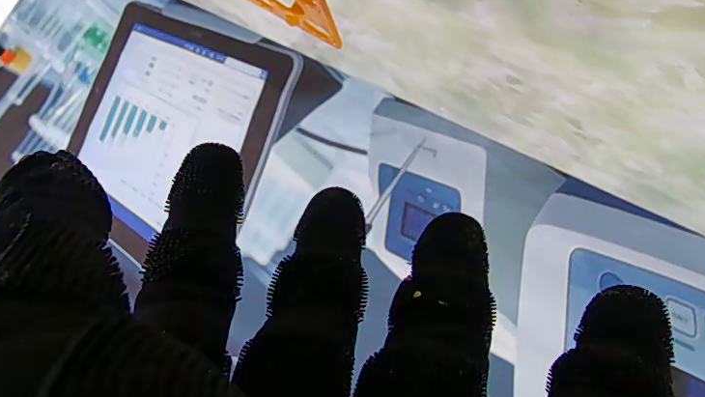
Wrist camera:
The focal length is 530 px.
Question: How far is point x=3, y=63 from where the picture was taken in metres? Just the number.
Answer: 0.923

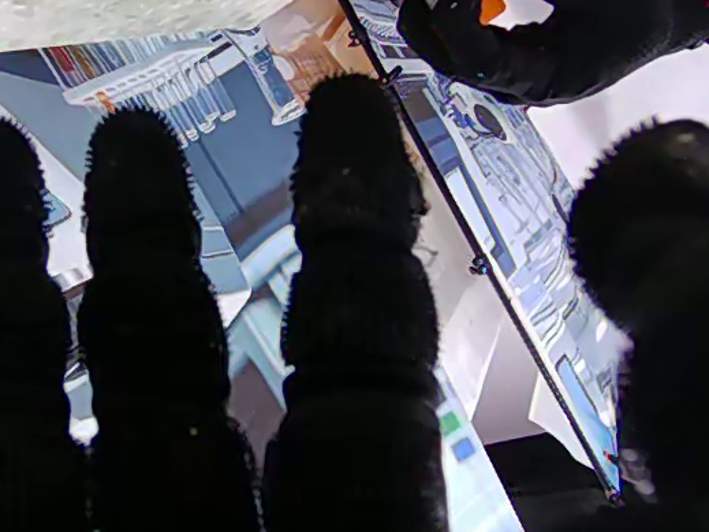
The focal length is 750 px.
Question: How far is point x=268, y=408 from where the picture was taken in metres? Just the number.
Answer: 1.057

